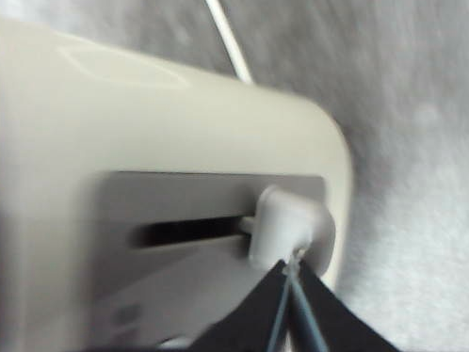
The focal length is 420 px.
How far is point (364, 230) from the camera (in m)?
0.223
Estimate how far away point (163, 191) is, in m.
0.116
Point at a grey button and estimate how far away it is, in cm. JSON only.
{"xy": [289, 228], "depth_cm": 14.2}
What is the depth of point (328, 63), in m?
0.231
